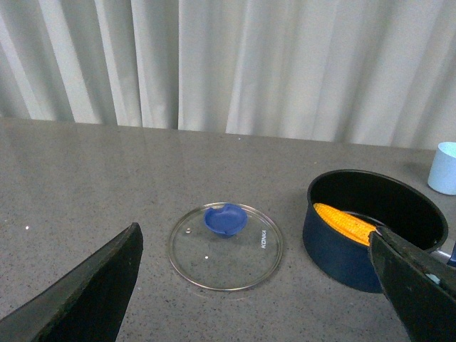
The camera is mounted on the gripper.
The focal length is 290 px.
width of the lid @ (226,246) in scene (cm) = 12.1
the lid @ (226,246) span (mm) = 170
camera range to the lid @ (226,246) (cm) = 42.2
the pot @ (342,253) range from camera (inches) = 13.5
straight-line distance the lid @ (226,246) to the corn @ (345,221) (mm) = 170
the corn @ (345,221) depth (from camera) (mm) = 361
